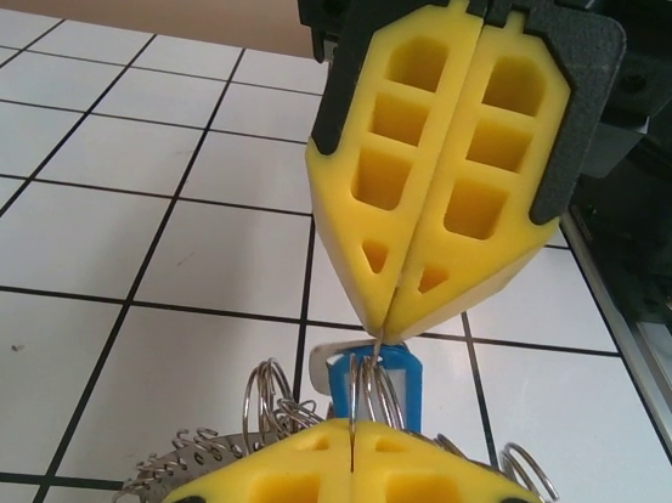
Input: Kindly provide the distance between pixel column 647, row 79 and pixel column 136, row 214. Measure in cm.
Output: I'd say 29.9 centimeters.
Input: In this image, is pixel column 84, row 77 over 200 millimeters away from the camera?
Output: Yes.
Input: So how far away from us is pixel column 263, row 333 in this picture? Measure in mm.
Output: Depth: 269 millimeters.
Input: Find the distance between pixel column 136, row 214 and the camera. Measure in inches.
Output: Roughly 12.9 inches.
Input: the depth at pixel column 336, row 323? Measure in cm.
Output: Approximately 28.2 centimeters.
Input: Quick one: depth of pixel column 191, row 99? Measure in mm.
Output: 457 millimeters, roughly.
